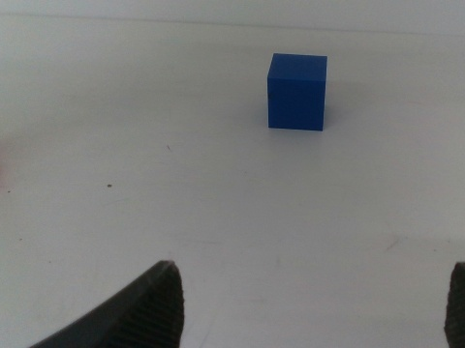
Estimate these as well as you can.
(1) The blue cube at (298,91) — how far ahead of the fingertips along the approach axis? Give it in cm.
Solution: 28.5 centimeters or so.
